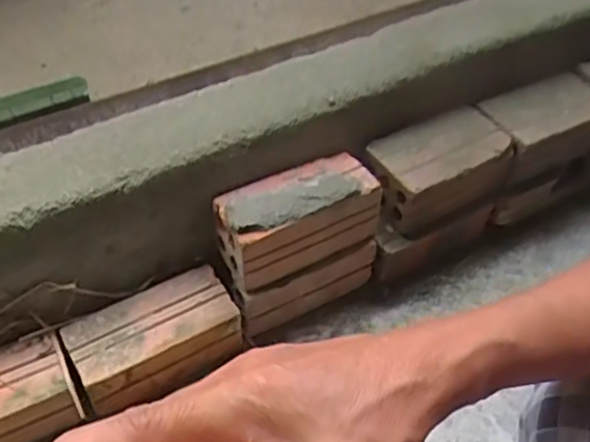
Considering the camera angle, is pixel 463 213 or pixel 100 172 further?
pixel 463 213

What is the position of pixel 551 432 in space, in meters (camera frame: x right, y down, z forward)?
(0.122, 0.100, 0.291)

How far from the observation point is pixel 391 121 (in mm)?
796

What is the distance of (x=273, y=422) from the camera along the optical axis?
0.685ft

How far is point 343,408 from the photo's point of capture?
0.212 m

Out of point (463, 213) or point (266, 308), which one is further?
point (463, 213)

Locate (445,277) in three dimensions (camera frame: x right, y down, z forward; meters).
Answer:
(0.193, 0.073, 0.788)

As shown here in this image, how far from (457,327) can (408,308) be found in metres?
0.508

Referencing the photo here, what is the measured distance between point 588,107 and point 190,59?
1.812 feet

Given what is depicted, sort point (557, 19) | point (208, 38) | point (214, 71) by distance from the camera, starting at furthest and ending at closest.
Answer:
point (557, 19)
point (208, 38)
point (214, 71)

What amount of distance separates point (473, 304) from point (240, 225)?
0.344 metres

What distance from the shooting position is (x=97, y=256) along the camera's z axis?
61.1cm

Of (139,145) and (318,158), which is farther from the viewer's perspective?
(318,158)

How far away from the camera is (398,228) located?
720 millimetres

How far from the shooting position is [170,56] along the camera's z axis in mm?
807

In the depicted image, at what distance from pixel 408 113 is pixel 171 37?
0.337 m

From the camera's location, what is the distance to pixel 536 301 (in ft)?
0.837

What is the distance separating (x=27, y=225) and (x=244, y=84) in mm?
268

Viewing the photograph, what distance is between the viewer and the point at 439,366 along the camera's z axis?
22.9cm

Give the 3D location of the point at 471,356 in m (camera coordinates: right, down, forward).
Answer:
(0.067, 0.052, 0.233)

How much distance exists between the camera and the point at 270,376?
0.218 metres

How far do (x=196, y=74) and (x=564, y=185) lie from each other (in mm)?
551

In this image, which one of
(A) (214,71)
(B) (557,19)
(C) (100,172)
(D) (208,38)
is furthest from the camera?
(B) (557,19)
